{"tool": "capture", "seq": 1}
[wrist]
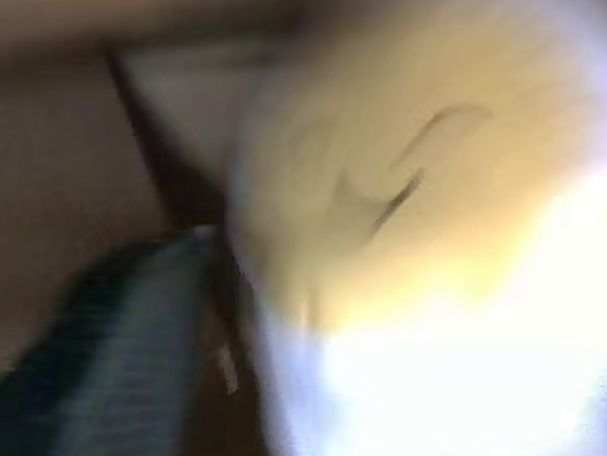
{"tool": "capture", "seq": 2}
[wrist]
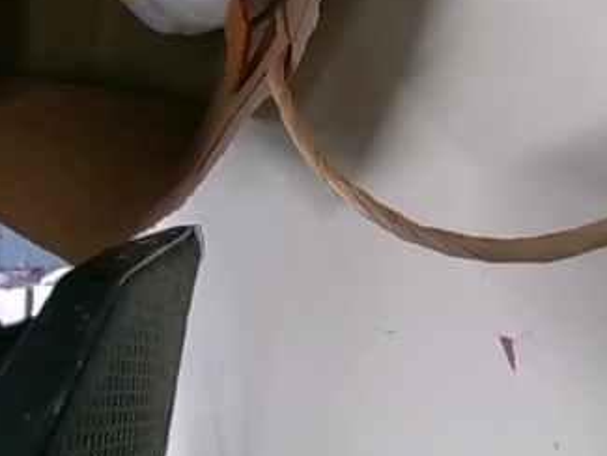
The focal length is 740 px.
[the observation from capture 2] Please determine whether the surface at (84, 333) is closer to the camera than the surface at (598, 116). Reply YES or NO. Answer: YES.
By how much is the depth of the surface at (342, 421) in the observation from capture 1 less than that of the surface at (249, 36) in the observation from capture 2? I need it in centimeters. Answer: 9.0 cm.
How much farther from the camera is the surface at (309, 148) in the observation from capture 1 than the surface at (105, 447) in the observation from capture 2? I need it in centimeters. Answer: 2.6 cm.
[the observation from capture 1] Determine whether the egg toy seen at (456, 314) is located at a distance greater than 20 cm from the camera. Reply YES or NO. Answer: NO.
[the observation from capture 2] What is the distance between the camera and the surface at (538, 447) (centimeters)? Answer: 13.4 cm.
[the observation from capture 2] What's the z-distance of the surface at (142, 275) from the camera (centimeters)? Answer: 8.2 cm.
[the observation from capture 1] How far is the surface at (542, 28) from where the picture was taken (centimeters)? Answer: 8.8 cm.
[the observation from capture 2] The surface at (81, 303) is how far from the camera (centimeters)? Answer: 7.4 cm.
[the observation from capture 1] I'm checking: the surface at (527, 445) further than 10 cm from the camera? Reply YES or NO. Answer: NO.
